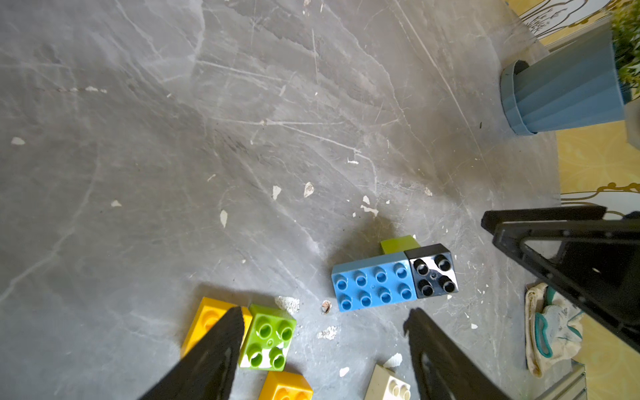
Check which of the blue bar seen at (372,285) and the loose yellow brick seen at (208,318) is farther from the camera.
Comparing the blue bar seen at (372,285) with the loose yellow brick seen at (208,318), the object at greater depth is the blue bar.

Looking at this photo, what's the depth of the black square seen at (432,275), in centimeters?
Seen from the camera, the black square seen at (432,275) lies at a depth of 17.7 cm.

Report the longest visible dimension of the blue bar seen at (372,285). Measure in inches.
Judging from the image, the blue bar seen at (372,285) is about 2.4 in long.

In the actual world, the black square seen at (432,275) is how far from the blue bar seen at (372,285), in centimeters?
The direct distance between the black square seen at (432,275) and the blue bar seen at (372,285) works out to 4.8 cm.

